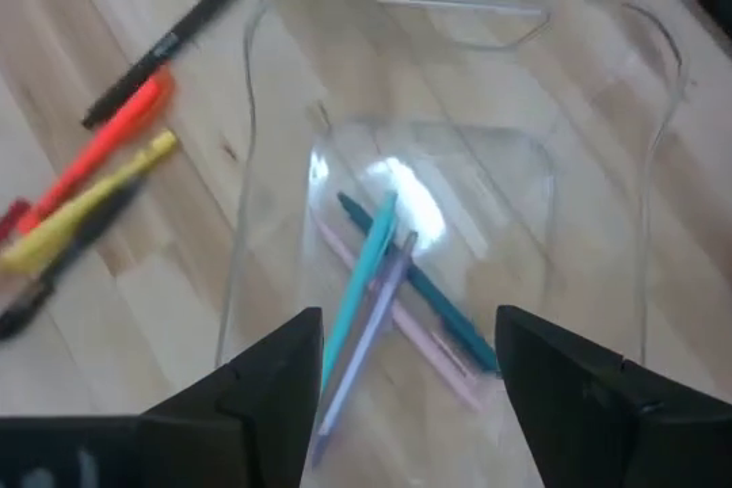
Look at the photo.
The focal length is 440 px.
Prompt: To push the orange pen near (138, 113) closer to the purple pen near (397, 265), which way in the camera image should the gripper shove it, left or right?
Response: Right.

Prompt: To get farther from the orange pen near (138, 113), which way should the gripper slide sideways in the camera's view, right or left?
Response: Right.

